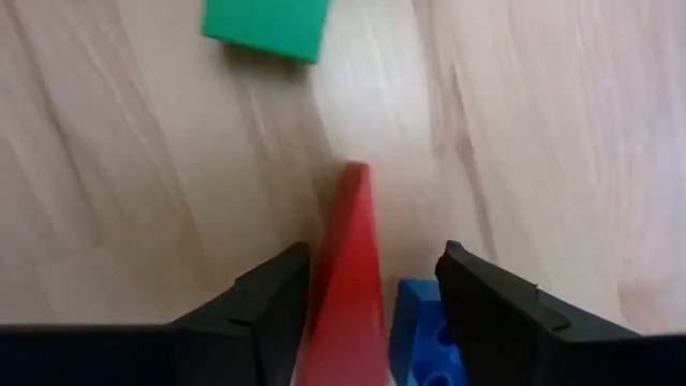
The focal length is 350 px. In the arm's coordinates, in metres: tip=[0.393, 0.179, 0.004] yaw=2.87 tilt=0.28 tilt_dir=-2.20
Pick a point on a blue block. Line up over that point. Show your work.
Blue block: pixel (417, 321)
Spot straight below the gripper: (373, 248)
Gap right in the image ≈ 0.009 m
Gap up in the image ≈ -0.017 m
Image right, in the arm's axes = (cos(yaw), sin(yaw)) = (cos(2.87), sin(2.87)) = (-0.963, 0.268)
Image up, in the arm's axes = (-sin(yaw), cos(yaw)) = (-0.268, -0.963)
Move = gap right × image right + gap up × image up = 0.009 × (-0.963, 0.268) + (-0.017) × (-0.268, -0.963) = (-0.004, 0.019) m
Goal = tip + move = (0.393, 0.179) + (-0.004, 0.019) = (0.389, 0.198) m
Distance to move = √((-0.004)² + 0.019²) = 0.019 m
Lined up before the move (within 0.02 m)? 0.019 < 0.02, so yes
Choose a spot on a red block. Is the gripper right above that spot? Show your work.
Red block: pixel (348, 280)
Spot straight below the gripper: (373, 248)
Gap right in the image ≈ -0.011 m
Gap up in the image ≈ -0.002 m
Image right, in the arm's axes = (cos(yaw), sin(yaw)) = (cos(2.87), sin(2.87)) = (-0.963, 0.268)
Image up, in the arm's axes = (-sin(yaw), cos(yaw)) = (-0.268, -0.963)
Move = gap right × image right + gap up × image up = -0.011 × (-0.963, 0.268) + (-0.002) × (-0.268, -0.963) = (0.011, -0.001) m
Goal = tip + move = (0.393, 0.179) + (0.011, -0.001) = (0.404, 0.178) m
Distance to move = √(0.011² + (-0.001)²) = 0.011 m
Lined up (within 0.02 m)? 0.011 < 0.02, so yes
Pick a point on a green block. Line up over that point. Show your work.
Green block: pixel (268, 26)
Spot straight below the gripper: (373, 248)
Gap right in the image ≈ -0.031 m
Gap up in the image ≈ 0.063 m
Image right, in the arm's axes = (cos(yaw), sin(yaw)) = (cos(2.87), sin(2.87)) = (-0.963, 0.268)
Image up, in the arm's axes = (-sin(yaw), cos(yaw)) = (-0.268, -0.963)
Move = gap right × image right + gap up × image up = -0.031 × (-0.963, 0.268) + 0.063 × (-0.268, -0.963) = (0.013, -0.069) m
Goal = tip + move = (0.393, 0.179) + (0.013, -0.069) = (0.406, 0.110) m
Distance to move = √(0.013² + (-0.069)²) = 0.070 m
Lined up before the move (within 0.02 m)? 0.070 ≥ 0.02, so no
